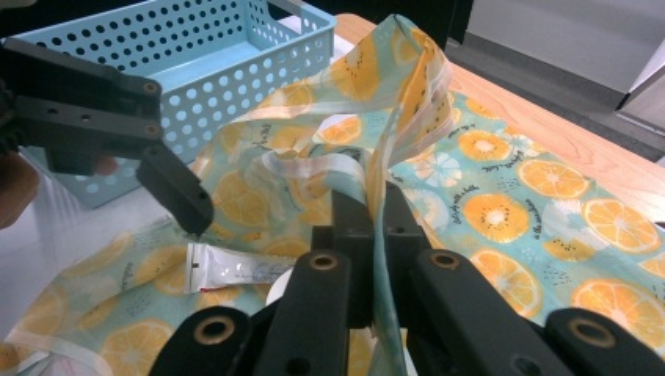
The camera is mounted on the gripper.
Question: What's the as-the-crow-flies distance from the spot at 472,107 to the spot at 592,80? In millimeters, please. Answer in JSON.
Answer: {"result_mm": 1444}

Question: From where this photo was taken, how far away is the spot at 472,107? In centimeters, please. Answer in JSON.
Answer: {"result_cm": 36}

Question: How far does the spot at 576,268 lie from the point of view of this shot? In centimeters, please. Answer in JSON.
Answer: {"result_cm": 24}

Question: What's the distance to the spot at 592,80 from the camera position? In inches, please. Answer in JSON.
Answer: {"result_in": 55}

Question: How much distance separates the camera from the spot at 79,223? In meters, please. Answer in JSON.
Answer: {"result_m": 0.29}

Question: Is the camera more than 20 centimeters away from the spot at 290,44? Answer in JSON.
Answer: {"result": true}

